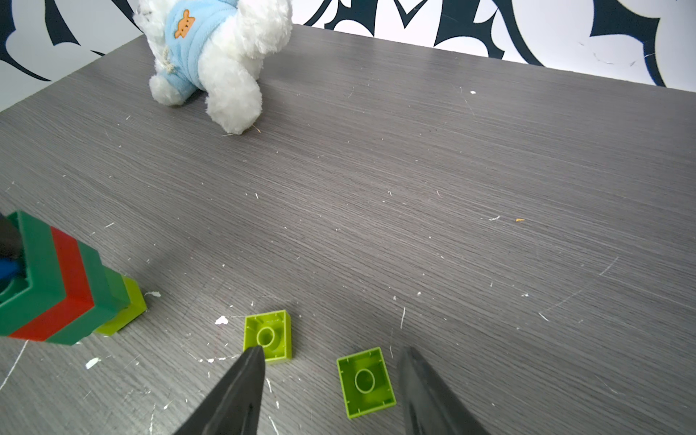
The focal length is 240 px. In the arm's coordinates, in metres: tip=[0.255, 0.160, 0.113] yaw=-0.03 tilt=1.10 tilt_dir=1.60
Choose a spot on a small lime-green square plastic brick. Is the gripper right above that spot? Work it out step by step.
Small lime-green square plastic brick: pixel (365, 384)
Where the gripper would land: (349, 380)
Error right in the picture: about 0.011 m
Error up in the picture: about -0.002 m
Picture right, in the arm's axes = (cos(yaw), sin(yaw)) = (cos(-0.03), sin(-0.03)) = (1.000, -0.030)
Picture up, in the arm's axes = (-sin(yaw), cos(yaw)) = (0.030, 1.000)
Move = error right * picture right + error up * picture up = 0.011 * (1.000, -0.030) + (-0.002) * (0.030, 1.000) = (0.011, -0.002) m
New position = tip + move = (0.255, 0.160) + (0.011, -0.002) = (0.266, 0.158) m
Distance to move = sqrt(0.011^2 + (-0.002)^2) = 0.011 m
Lined up (within 0.02 m)? 0.011 < 0.02, so yes
